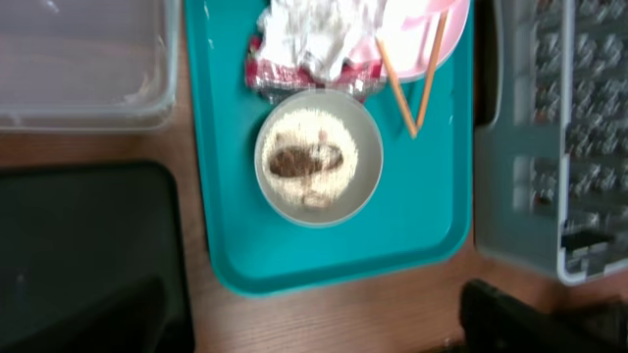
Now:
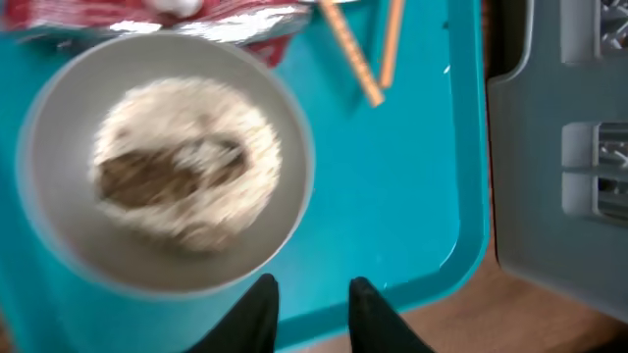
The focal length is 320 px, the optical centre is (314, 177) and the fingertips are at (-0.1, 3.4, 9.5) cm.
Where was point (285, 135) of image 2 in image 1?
[362, 147]
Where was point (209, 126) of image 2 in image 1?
[324, 137]
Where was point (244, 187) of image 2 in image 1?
[337, 174]
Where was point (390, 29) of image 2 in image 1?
[425, 96]
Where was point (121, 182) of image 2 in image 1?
[278, 163]
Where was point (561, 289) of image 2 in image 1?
[513, 261]
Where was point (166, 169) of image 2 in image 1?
[303, 158]
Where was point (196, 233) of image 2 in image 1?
[311, 196]
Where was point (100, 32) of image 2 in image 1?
[287, 86]
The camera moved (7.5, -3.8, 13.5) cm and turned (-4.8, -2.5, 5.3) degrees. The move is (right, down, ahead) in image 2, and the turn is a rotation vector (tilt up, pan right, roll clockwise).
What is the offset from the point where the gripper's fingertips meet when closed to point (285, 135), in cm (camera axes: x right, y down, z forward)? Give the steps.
In image 1: (362, 147)
Lens distortion: small
Corrected for the turn = (362, 147) rotated by (4.8, 2.5, -5.3) degrees = (373, 114)
Disparity in x = 373 - 285 = 88 px
Pixels from centre = 373 - 314 = 59 px
Depth = (focal length * move right - pixels from centre * move ahead) / disparity = (320 * 7.5 - 59 * 13.5) / 88 = (2400 - 796.5) / 88 = 1603.5 / 88 = 18.2 cm
Right of the camera = (x - centre x) * depth / focal length = (285 - 314) * 18.2 / 320 = -1.6 cm
Down from the camera = (y - centre y) * depth / focal length = (135 - 177) * 18.2 / 320 = -2.4 cm
Offset = (right, down, depth) - fingertips = (-1.6, -2.4, 18.2) - (-0.1, 3.4, 9.5) = (-1.5, -5.8, 8.7) cm
Would closing now pinch that exact spot? no
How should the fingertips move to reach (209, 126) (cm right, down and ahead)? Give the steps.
In image 1: (324, 137)
Lens distortion: small
Corrected for the turn = (324, 137) rotated by (4.8, 2.5, -5.3) degrees = (333, 108)
Disparity in x = 333 - 209 = 124 px
Pixels from centre = 333 - 314 = 19 px
Depth = (focal length * move right - pixels from centre * move ahead) / disparity = (320 * 7.5 - 19 * 13.5) / 124 = (2400 - 256.5) / 124 = 2143.5 / 124 = 17.3 cm
Right of the camera = (x - centre x) * depth / focal length = (209 - 314) * 17.3 / 320 = -5.7 cm
Down from the camera = (y - centre y) * depth / focal length = (126 - 177) * 17.3 / 320 = -2.8 cm
Offset = (right, down, depth) - fingertips = (-5.7, -2.8, 17.3) - (-0.1, 3.4, 9.5) = (-5.6, -6.2, 7.8) cm
Would closing now pinch that exact spot? no
